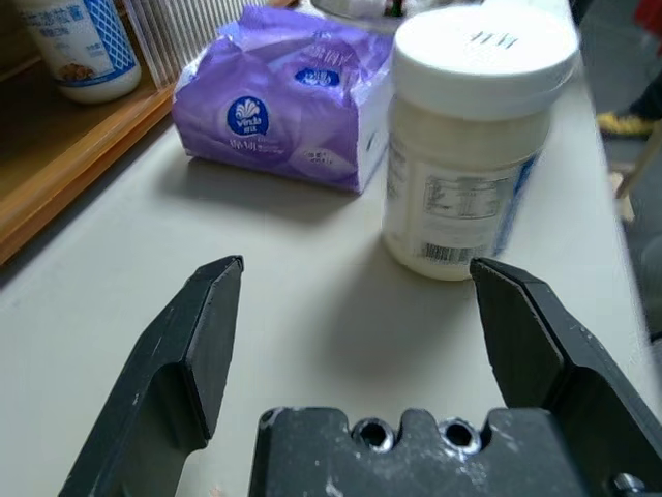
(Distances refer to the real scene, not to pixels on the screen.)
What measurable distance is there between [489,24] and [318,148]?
10.0cm

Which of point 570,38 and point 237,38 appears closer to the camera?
point 570,38

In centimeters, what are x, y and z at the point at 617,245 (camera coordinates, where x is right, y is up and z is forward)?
(12.8, 0.2, 18.1)

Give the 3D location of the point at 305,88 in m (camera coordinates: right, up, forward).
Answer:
(-0.013, 0.078, 0.196)

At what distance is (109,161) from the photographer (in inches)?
9.92

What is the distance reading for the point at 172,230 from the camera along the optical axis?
20.8cm

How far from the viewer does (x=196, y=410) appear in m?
0.071

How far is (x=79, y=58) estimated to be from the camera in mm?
268

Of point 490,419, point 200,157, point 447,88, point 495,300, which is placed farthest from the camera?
point 200,157

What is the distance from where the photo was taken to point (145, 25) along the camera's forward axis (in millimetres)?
268

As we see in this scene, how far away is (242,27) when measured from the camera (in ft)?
0.747

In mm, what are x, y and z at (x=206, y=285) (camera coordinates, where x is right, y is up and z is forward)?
(-26, -7, 85)

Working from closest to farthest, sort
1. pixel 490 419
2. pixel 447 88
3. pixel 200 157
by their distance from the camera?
pixel 490 419 < pixel 447 88 < pixel 200 157

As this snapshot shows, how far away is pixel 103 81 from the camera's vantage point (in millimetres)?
281

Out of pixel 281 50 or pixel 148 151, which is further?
pixel 148 151

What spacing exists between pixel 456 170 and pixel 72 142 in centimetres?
24.6

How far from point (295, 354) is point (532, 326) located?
9.6 cm

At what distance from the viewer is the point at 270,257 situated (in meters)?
0.191

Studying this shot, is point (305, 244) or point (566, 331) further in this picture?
point (305, 244)

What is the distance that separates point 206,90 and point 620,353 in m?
0.223

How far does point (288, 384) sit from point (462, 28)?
0.138 metres

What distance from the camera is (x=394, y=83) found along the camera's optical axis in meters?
0.137

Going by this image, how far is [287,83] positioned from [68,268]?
0.140 meters
